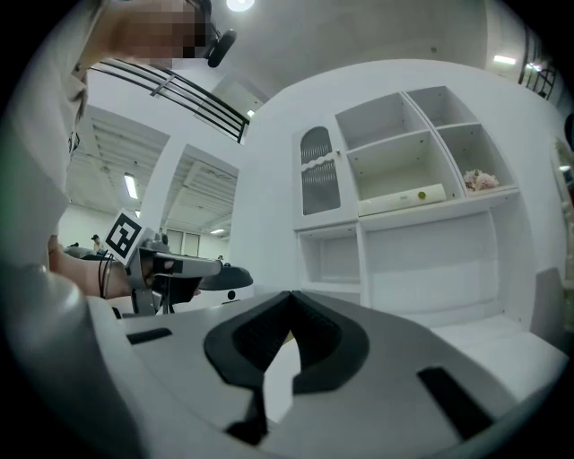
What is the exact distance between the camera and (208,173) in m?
2.090

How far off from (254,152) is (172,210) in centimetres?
362.0

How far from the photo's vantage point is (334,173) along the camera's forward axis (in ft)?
1.778

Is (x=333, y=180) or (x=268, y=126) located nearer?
(x=333, y=180)

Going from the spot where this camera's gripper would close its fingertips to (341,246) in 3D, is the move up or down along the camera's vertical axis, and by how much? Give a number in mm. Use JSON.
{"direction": "down", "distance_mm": 52}

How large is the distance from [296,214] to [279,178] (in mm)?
652

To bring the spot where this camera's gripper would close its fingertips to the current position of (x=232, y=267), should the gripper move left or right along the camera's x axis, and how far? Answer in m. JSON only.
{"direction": "left", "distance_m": 0.337}

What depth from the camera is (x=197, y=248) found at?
5389 mm

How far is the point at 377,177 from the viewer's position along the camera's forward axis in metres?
0.621

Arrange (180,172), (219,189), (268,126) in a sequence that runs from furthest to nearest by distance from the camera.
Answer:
(219,189), (180,172), (268,126)

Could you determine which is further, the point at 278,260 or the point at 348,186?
the point at 278,260

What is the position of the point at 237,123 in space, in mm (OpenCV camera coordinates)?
(-964, -1890, 2027)

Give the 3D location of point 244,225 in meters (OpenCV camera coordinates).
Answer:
(-0.475, -0.013, 1.366)

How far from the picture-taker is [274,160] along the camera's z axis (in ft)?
4.106

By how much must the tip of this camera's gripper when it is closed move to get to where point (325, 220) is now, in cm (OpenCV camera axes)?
(14.6, -7.6, 42.1)

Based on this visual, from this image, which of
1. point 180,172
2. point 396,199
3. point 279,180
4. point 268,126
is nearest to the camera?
point 396,199

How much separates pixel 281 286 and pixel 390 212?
815 millimetres

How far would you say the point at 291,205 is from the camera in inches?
39.27

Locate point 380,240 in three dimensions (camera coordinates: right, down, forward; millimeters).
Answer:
(444, 69, 591)

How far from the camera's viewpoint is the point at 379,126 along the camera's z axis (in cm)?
61.2

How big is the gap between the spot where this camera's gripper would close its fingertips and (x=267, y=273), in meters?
0.988

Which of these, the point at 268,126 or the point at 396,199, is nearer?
the point at 396,199

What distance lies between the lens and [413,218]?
1.326 feet

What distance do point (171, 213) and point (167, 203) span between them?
0.892 m

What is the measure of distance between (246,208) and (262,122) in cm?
138.6

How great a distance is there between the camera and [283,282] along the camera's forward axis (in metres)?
0.912

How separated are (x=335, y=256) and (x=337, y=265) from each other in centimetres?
5.0
